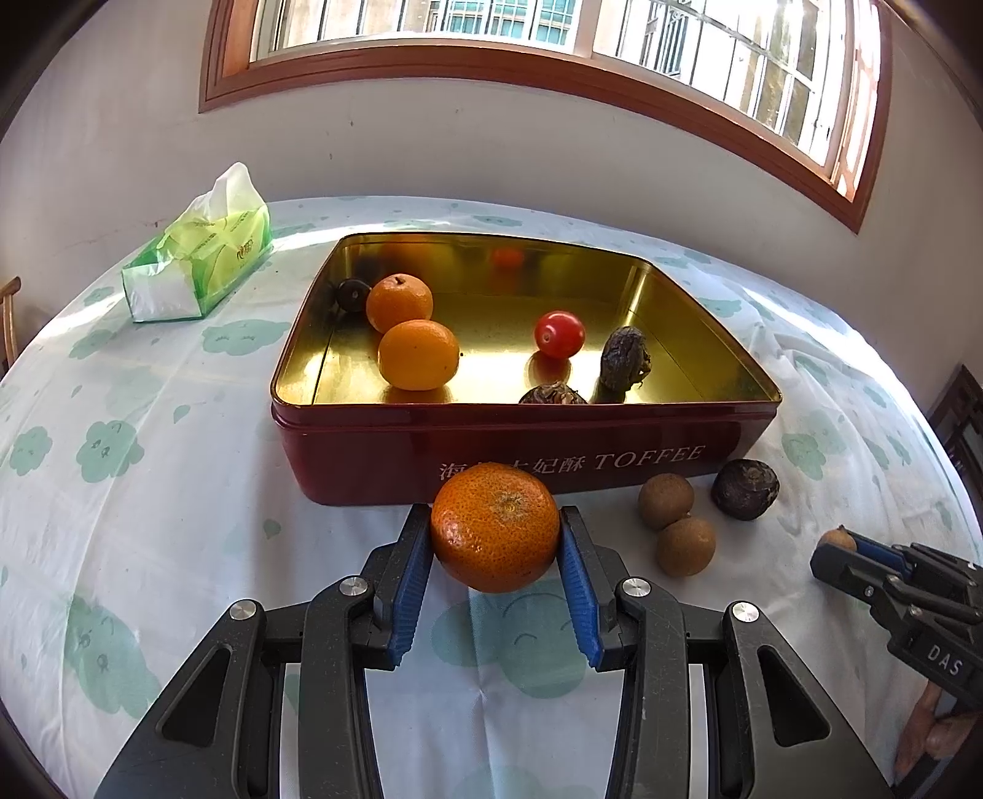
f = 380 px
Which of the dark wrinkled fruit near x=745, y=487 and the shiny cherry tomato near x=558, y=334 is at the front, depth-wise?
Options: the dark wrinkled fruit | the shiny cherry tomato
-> the dark wrinkled fruit
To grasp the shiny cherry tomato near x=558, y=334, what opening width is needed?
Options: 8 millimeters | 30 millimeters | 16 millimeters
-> 30 millimeters
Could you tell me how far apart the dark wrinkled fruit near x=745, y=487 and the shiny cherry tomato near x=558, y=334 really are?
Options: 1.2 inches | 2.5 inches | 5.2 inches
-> 5.2 inches
